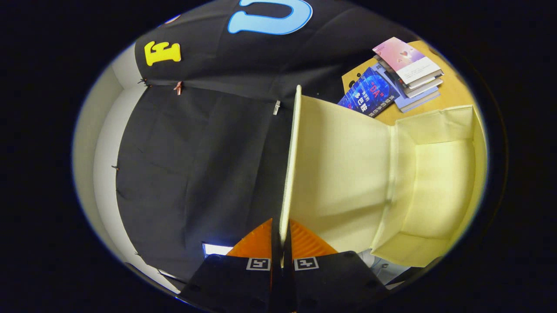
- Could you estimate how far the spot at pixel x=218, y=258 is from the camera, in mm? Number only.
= 59
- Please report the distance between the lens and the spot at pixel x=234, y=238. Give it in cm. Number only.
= 69.1
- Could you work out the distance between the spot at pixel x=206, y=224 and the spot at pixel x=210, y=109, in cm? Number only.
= 76.9
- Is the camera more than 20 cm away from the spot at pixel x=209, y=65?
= Yes
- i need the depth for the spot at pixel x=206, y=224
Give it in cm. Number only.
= 64.8
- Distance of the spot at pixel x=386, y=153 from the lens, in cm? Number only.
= 21.3
